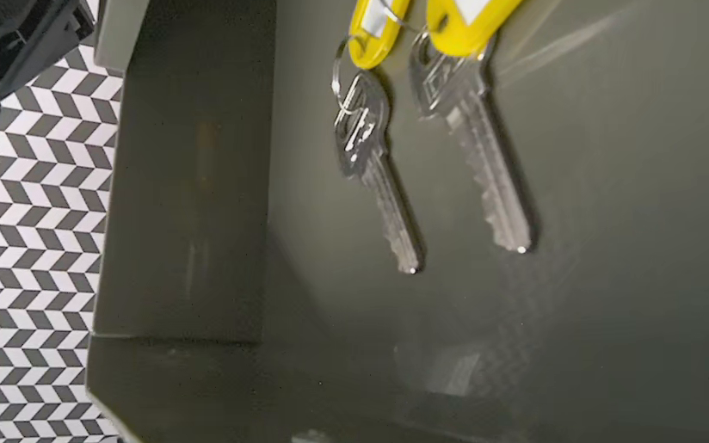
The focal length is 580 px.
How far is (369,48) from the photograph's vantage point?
0.164 metres

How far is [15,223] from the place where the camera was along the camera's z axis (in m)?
0.599

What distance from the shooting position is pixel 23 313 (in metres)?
0.651

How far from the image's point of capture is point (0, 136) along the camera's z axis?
55.1cm

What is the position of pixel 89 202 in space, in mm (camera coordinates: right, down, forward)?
(-309, -19, 631)

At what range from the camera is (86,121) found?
588mm

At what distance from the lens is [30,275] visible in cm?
63.5

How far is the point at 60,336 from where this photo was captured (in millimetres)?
688

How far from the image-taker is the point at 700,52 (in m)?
0.092

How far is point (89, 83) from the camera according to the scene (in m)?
0.573
